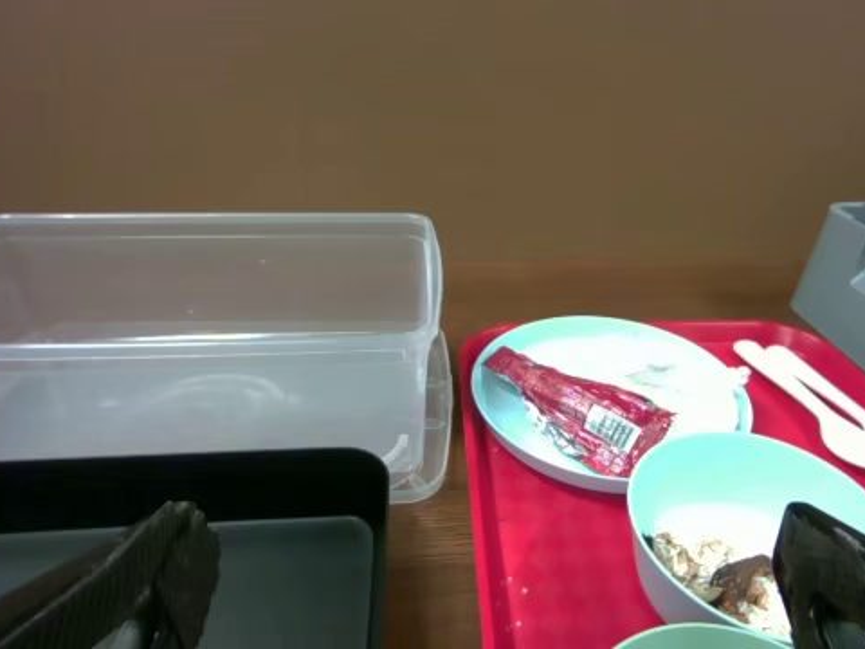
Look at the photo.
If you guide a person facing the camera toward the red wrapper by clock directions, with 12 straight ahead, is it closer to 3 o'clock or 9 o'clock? 9 o'clock
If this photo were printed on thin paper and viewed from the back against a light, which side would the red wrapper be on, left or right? left
